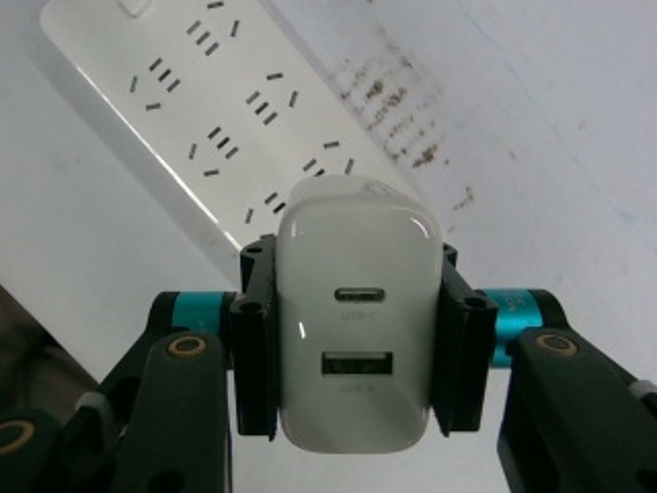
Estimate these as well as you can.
Compare the strip near column 212, row 114 with the white USB charger near column 360, row 339: which one is closer to the camera?
Answer:
the white USB charger
Range to the spot at pixel column 651, row 153 in centimeters? Round it. Say it as you would aloud.
Answer:
twenty-five centimetres
Give me the depth of the spot at pixel column 485, row 457. Answer in centimeters. Round it. Say it as you would aloud.
Answer:
twenty-nine centimetres
Compute the depth of the spot at pixel column 251, row 428 in camera coordinates. Answer in centimeters. Round it. Say it as you would aloud.
Answer:
eight centimetres
How far off is the spot at pixel column 44, row 358 from whoever took this picture in centimeters? Round it. Say it as you would aloud.
Answer:
forty-six centimetres
Between the spot at pixel column 35, row 167 and the spot at pixel column 557, row 362, which is at greater depth?
Answer:
the spot at pixel column 35, row 167
the depth at the spot at pixel column 204, row 305 in centimeters? Round it. Say it as you would aloud.
Answer:
nine centimetres
